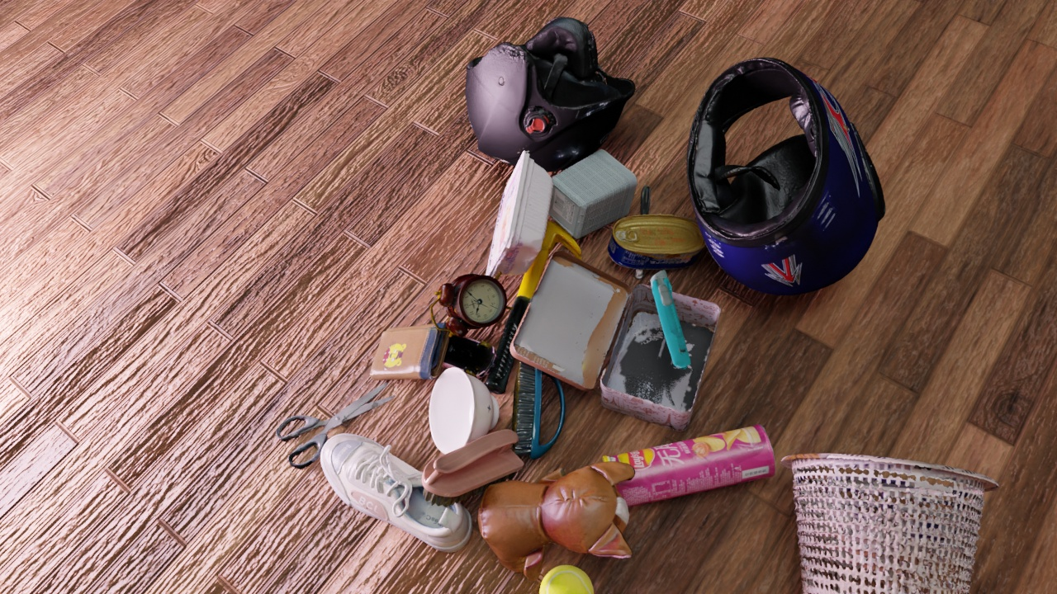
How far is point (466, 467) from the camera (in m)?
0.923
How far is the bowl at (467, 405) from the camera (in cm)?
104.1
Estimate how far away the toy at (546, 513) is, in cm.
92.6
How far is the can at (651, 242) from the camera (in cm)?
115.4
